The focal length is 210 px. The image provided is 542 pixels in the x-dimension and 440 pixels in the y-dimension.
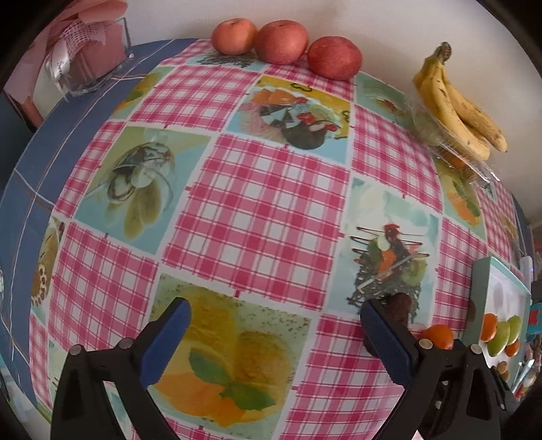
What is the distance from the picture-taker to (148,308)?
124mm

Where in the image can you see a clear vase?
(91, 61)

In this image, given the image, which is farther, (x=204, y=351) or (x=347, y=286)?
(x=347, y=286)

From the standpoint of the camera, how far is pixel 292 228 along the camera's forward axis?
153mm

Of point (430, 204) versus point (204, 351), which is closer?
point (204, 351)

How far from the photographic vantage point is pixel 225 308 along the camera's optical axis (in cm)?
13.2

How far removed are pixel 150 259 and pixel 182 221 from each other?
38mm

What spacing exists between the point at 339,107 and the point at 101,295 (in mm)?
300

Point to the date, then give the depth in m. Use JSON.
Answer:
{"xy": [400, 306], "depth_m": 0.128}

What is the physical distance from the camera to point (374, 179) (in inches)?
6.75

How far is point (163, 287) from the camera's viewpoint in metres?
0.130

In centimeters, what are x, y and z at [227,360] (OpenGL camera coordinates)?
(-3.2, -8.4, -12.3)

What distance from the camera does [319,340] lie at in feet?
0.439

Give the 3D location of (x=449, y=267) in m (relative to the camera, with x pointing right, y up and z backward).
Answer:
(0.187, -0.031, -0.163)

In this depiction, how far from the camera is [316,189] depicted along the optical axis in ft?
0.534

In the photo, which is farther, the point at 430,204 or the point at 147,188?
the point at 430,204

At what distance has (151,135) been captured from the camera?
0.523ft

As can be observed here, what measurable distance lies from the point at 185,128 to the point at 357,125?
179 millimetres

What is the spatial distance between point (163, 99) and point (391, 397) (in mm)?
384
